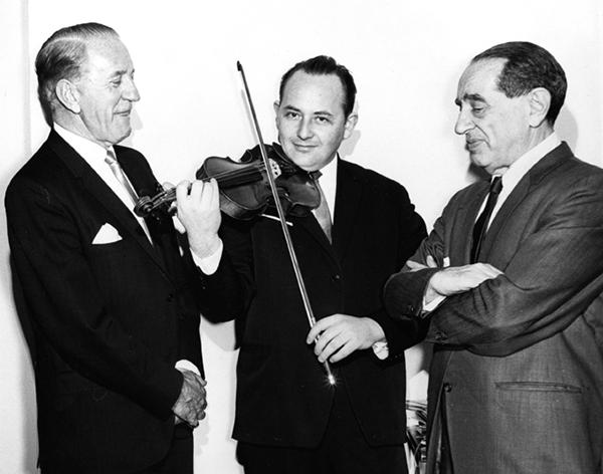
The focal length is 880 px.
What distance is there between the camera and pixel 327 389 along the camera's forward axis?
8.91 feet

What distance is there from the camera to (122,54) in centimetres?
265

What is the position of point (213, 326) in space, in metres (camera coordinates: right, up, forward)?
(-0.34, -0.35, 3.41)

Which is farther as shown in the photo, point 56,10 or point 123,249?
point 56,10

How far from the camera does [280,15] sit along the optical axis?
3475mm

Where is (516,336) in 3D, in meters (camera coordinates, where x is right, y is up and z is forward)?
(0.57, -0.27, 2.34)

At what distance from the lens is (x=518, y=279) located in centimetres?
231

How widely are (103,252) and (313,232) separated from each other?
68 centimetres

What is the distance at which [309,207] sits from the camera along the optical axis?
2.76 m

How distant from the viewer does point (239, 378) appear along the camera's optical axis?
2.79 m

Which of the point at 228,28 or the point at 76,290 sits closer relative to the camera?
the point at 76,290

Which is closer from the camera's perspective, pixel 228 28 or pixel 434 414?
pixel 434 414

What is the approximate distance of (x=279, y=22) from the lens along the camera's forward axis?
11.4 feet

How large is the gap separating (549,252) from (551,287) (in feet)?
0.30

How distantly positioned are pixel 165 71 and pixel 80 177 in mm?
941

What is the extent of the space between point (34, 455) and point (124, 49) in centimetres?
153

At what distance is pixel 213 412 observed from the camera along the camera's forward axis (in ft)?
11.2

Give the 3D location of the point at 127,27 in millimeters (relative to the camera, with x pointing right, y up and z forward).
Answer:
(-651, 782, 3283)

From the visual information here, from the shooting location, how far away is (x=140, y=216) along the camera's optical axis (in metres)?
2.58

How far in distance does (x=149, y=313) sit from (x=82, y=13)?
1.30 m

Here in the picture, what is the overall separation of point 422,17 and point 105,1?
50.4 inches
